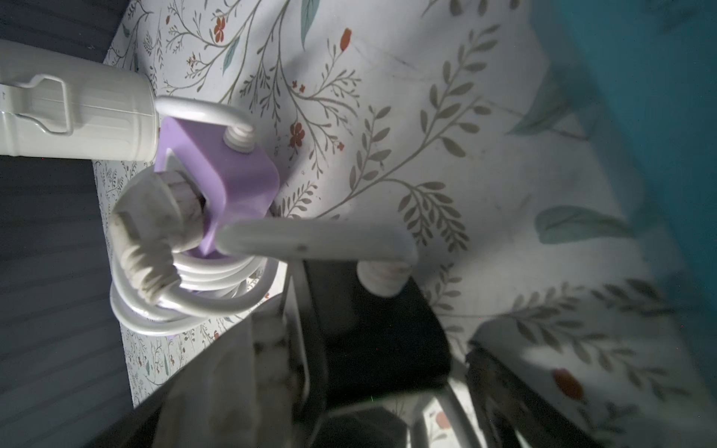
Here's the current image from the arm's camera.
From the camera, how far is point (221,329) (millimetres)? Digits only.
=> 233
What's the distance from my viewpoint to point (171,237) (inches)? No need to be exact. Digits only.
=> 4
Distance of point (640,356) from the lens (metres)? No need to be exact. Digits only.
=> 0.07
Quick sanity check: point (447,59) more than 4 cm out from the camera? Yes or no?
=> yes
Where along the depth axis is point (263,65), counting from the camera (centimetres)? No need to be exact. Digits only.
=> 15
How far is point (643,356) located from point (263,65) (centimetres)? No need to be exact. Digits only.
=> 20
